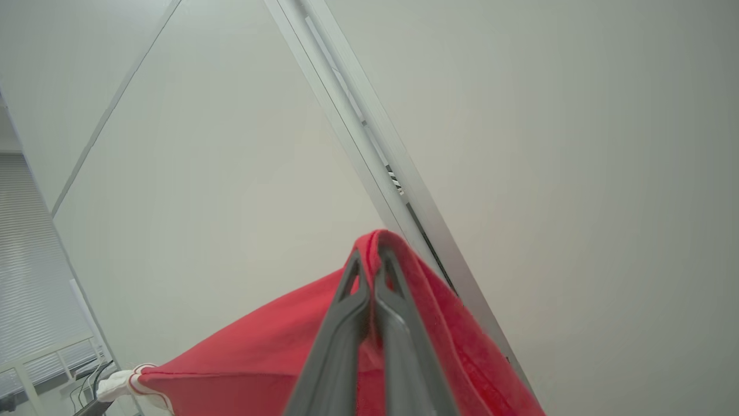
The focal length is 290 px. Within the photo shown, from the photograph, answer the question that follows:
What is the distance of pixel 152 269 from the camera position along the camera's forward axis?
0.66 meters

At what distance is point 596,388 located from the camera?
336 millimetres

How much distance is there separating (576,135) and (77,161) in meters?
1.08

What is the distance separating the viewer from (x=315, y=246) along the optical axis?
463 millimetres

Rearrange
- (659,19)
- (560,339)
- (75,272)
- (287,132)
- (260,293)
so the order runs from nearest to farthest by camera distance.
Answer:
(659,19), (560,339), (287,132), (260,293), (75,272)

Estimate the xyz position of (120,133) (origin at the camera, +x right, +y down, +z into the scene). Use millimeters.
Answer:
(-557, -167, 626)

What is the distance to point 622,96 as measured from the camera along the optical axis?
280mm

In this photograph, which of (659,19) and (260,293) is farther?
(260,293)

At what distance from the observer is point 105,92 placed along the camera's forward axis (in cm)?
62.0

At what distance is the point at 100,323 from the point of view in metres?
0.82

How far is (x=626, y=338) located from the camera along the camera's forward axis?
315mm

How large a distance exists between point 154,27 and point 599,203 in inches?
30.07

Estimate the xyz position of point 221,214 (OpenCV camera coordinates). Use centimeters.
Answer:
(-27.8, 1.1, 53.8)

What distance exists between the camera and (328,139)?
419 mm

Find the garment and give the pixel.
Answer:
[258, 359]

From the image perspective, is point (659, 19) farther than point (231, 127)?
No

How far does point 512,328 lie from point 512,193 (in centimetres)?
17.5

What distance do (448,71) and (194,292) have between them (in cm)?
63.7
